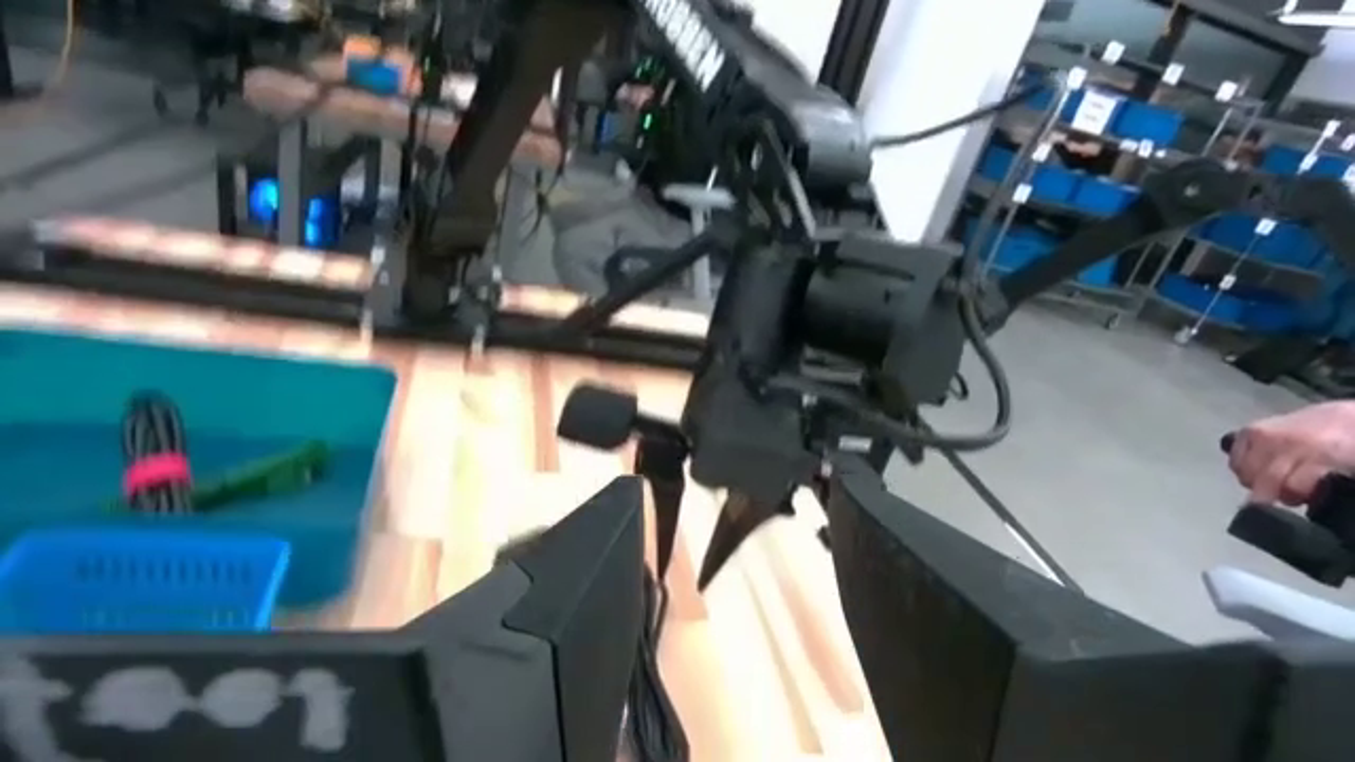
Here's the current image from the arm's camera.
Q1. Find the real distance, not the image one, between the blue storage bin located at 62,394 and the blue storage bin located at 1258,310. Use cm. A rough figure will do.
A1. 636

